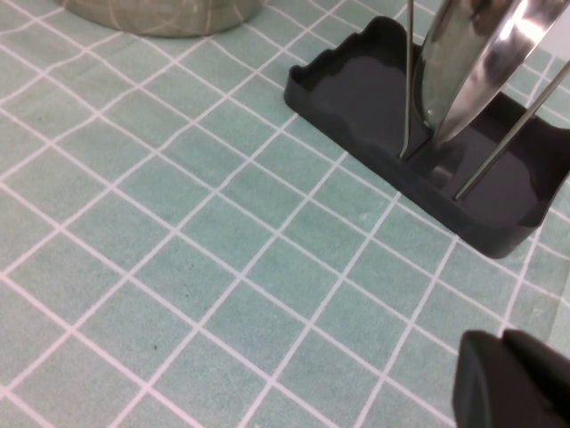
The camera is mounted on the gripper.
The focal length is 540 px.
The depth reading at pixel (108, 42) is 15.6 inches.
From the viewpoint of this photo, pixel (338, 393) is 11.0 inches away.
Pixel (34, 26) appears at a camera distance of 15.2 inches.
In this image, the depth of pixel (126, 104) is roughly 14.3 inches.
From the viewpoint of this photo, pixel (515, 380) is 3.7 inches away.
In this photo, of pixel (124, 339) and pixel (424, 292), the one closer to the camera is pixel (124, 339).
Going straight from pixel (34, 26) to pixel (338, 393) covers 12.8 inches.
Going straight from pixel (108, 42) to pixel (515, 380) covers 15.0 inches.
